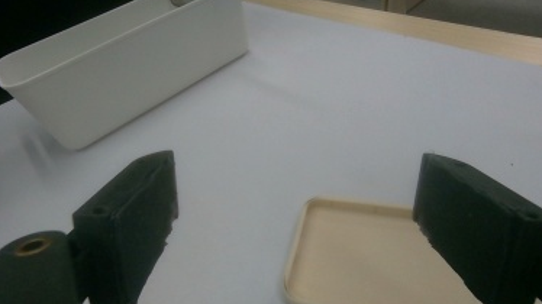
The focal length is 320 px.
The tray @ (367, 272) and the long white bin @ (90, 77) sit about 31.0 centimetres from each other.
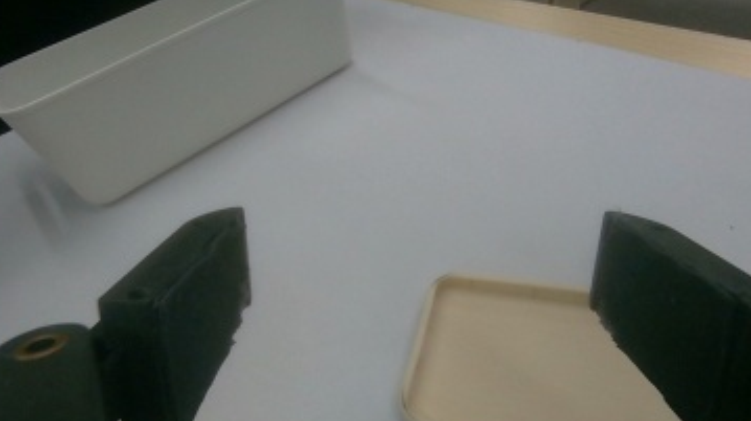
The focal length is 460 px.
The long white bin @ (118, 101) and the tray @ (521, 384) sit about 31.0 centimetres from each other.
